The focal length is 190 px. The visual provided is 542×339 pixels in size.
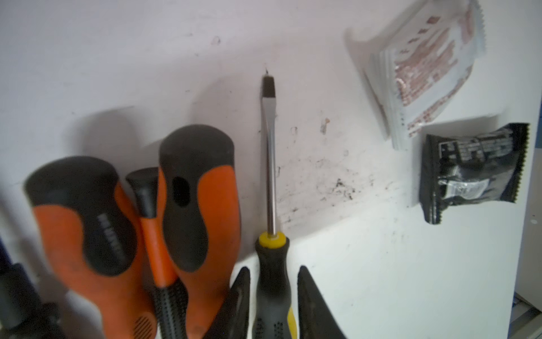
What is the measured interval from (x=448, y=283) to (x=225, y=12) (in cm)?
24.8

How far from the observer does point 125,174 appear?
0.08 metres

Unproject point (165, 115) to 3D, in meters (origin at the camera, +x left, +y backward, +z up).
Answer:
(0.045, -0.080, 0.021)

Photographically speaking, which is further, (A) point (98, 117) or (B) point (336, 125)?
(B) point (336, 125)

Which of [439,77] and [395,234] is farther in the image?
[395,234]

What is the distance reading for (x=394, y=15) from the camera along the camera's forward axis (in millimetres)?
100

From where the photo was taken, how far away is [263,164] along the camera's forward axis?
97 mm

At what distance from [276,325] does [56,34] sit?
0.459 ft

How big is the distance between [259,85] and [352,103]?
52 millimetres

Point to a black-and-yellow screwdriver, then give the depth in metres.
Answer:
(271, 164), 0.093 metres

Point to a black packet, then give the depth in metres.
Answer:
[472,173], 0.115 metres

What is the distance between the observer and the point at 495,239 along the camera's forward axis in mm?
172

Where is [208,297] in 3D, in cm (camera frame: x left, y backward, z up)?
(2.6, -7.8, -4.9)

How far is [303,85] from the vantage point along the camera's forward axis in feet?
0.31

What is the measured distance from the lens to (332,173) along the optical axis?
0.361 feet

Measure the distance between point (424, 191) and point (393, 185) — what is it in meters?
0.02

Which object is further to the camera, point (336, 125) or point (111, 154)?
point (336, 125)

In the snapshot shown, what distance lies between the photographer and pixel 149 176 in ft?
0.24

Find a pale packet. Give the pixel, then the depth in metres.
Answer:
(425, 82), 0.091 metres

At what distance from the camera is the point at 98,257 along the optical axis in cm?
6.4
